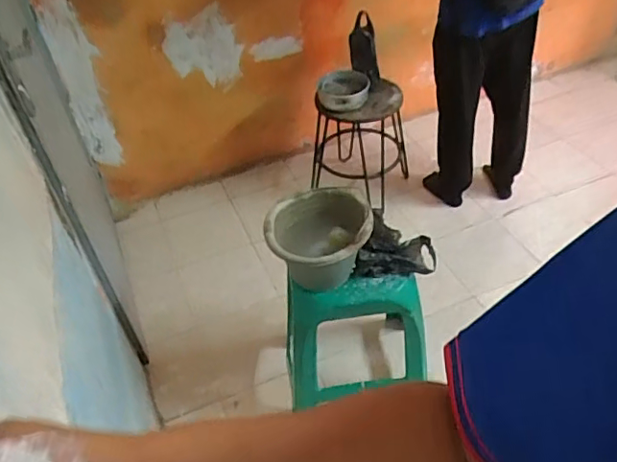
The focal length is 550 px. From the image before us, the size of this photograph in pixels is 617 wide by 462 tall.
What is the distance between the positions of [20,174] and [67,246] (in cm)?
24.4

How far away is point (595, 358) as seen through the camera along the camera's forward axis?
0.287 metres

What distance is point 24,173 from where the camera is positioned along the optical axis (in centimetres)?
106.7

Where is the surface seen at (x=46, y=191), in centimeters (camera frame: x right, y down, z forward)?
(-55.4, -8.4, 117.4)

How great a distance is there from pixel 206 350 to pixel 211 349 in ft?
0.056

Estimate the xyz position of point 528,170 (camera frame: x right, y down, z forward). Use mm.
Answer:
(929, -257, 2297)

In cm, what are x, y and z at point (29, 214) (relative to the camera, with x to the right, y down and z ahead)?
(-50.4, -3.0, 100.2)

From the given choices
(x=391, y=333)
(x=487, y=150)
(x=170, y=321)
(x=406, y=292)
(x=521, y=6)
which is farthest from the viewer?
(x=487, y=150)

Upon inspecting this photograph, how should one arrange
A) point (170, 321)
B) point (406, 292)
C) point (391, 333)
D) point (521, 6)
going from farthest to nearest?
point (170, 321) > point (391, 333) > point (521, 6) > point (406, 292)

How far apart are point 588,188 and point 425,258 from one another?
136.7 cm

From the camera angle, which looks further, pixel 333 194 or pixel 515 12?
pixel 515 12

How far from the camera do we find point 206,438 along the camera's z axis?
1.038 ft

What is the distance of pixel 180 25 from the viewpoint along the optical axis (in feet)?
7.813

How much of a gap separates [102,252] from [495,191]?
1.835 metres

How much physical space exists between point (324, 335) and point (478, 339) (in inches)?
60.43

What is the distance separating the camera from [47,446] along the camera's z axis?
28.2 cm

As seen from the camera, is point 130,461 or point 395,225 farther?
point 395,225

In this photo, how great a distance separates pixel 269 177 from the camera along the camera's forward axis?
263.0 centimetres

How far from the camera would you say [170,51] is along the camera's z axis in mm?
2587

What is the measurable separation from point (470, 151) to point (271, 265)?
1026 millimetres

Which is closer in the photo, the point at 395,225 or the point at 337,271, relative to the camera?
the point at 337,271

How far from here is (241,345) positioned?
196.0 centimetres

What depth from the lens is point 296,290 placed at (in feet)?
4.479
